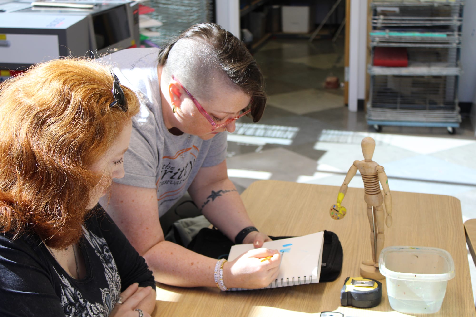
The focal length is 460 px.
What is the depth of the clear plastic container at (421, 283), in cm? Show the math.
Edge pixels: (379, 271), (454, 271)
Real size across the line of sight ≈ 16.1 cm
Apparent size = 454 - 379 = 75 px
Depth = focal length × real size / apparent size = 460 × 16.1 / 75 = 98.7 cm
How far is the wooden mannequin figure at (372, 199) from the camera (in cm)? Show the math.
Edge pixels: (364, 137), (363, 277)
Real size across the line of sight ≈ 32.9 cm
Apparent size = √((364 - 363)² + (277 - 137)²) = 140 px
Depth = focal length × real size / apparent size = 460 × 32.9 / 140 = 108.1 cm
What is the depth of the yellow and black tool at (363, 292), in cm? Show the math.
Edge pixels: (340, 292), (382, 292)
Real size across the line of sight ≈ 9.2 cm
Apparent size = 382 - 340 = 42 px
Depth = focal length × real size / apparent size = 460 × 9.2 / 42 = 100.8 cm
